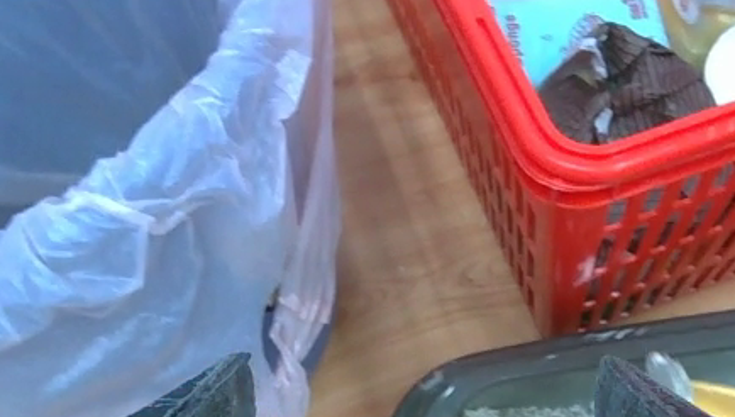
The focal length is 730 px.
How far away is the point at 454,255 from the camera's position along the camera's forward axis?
48.4cm

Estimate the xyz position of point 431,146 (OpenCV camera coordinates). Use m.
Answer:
(0.047, -0.044, 0.533)

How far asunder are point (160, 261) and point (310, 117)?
0.226 ft

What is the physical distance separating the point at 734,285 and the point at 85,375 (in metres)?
0.386

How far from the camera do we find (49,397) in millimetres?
206

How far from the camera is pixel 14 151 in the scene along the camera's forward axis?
0.411m

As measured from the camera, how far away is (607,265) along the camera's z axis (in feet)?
1.091

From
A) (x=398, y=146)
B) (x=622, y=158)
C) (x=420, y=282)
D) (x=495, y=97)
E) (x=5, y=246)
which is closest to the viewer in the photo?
(x=5, y=246)

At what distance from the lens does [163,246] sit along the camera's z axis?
20.4 cm

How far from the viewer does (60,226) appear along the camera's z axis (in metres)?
0.190

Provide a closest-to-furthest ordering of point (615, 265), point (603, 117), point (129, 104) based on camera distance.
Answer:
1. point (615, 265)
2. point (603, 117)
3. point (129, 104)

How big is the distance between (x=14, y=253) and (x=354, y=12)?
0.463m

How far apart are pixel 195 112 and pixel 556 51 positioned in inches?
10.75

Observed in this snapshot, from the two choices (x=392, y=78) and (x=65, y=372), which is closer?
(x=65, y=372)

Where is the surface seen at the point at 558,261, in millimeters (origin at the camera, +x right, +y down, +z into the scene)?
(84, 23, 316)

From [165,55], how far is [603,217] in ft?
0.829

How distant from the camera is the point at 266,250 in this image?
22.4 cm

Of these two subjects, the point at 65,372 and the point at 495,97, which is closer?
the point at 65,372

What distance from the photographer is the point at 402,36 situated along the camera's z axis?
588mm

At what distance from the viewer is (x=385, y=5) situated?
617 millimetres

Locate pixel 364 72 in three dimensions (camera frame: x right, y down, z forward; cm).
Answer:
(0.0, -10.3, 57.8)

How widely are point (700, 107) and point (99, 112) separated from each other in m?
0.327

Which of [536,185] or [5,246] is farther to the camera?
[536,185]
